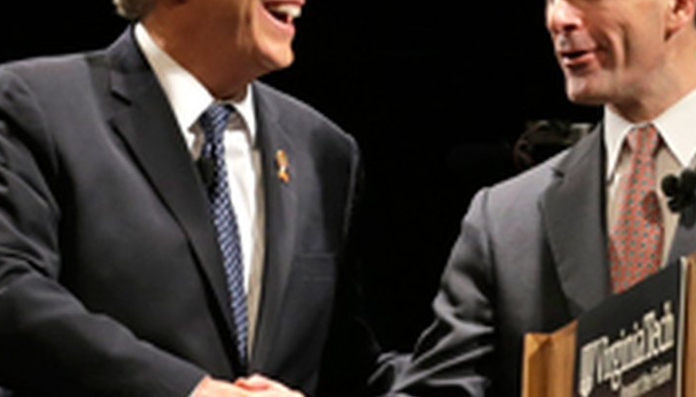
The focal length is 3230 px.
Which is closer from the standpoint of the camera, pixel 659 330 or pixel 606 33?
pixel 659 330

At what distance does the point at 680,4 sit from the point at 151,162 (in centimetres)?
96

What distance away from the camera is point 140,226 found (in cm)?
553

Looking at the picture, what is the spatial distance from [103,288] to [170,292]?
12 cm

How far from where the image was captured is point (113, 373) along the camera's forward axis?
17.0 ft

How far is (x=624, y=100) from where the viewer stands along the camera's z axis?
542 centimetres

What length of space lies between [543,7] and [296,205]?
106 inches

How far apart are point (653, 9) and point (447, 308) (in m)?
0.65

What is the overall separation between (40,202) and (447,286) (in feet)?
2.55

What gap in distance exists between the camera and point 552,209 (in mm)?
5419

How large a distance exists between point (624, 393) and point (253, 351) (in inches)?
70.0

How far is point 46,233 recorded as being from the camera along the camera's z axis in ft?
17.8

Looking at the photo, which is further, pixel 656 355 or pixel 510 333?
pixel 510 333

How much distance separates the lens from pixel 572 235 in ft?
17.4

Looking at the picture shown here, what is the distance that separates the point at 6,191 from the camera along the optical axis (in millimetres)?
5392

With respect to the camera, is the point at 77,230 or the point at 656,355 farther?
the point at 77,230

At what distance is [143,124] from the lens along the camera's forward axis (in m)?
5.75

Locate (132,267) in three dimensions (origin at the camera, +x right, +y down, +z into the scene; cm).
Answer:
(-37, 12, 548)

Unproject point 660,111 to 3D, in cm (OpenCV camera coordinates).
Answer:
(52, -15, 540)

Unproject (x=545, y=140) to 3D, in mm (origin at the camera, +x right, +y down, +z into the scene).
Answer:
(428, -125, 7013)

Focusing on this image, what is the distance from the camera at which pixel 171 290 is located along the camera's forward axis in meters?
5.51
